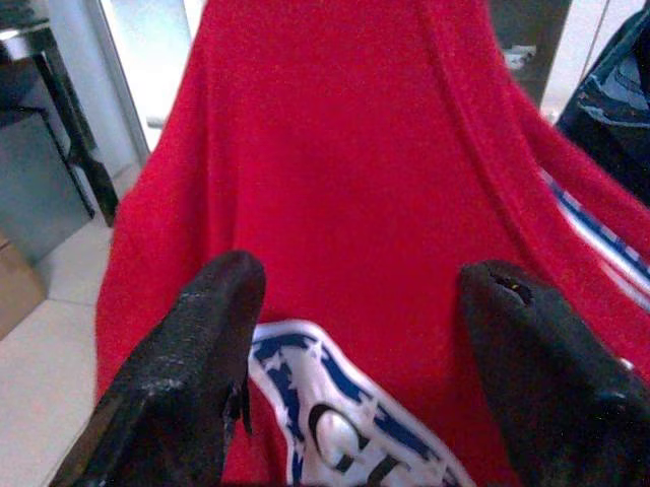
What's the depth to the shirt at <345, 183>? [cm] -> 11.5cm
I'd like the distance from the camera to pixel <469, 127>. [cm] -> 10.2cm
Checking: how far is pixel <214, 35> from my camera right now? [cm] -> 12.1cm
